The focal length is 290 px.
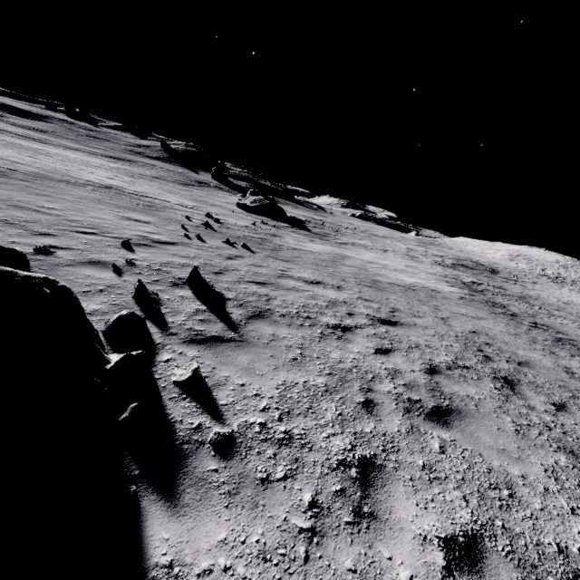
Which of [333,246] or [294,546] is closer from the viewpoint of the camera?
[294,546]

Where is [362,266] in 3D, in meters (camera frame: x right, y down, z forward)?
(4.26, -1.37, 17.14)

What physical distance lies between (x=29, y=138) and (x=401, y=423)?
55.8 metres

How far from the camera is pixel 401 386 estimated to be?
5.46 meters

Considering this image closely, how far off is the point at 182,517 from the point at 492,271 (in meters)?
47.8

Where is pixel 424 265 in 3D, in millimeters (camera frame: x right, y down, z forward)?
(12631, -2339, 27219)

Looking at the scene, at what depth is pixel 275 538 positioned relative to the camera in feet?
7.97

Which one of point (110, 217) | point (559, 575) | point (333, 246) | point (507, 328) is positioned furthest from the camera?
point (333, 246)

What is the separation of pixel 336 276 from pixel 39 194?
12579 millimetres

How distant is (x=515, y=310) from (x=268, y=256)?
15.0m

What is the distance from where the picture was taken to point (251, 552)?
7.50 feet

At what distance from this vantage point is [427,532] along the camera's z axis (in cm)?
286

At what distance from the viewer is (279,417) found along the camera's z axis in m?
3.80

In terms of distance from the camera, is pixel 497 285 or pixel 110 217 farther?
pixel 497 285

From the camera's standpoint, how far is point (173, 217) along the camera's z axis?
15.3 m

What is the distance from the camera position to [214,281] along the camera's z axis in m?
7.97

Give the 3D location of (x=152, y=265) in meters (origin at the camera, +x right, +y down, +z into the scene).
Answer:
(-3.67, -0.64, 7.75)

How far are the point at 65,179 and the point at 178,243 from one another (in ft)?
37.5

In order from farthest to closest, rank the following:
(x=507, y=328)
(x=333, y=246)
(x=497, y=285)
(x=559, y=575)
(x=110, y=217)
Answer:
1. (x=497, y=285)
2. (x=333, y=246)
3. (x=507, y=328)
4. (x=110, y=217)
5. (x=559, y=575)

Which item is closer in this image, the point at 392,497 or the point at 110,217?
the point at 392,497

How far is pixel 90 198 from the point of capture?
542 inches

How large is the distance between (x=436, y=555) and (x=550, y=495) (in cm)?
243

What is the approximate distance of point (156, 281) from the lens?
270 inches
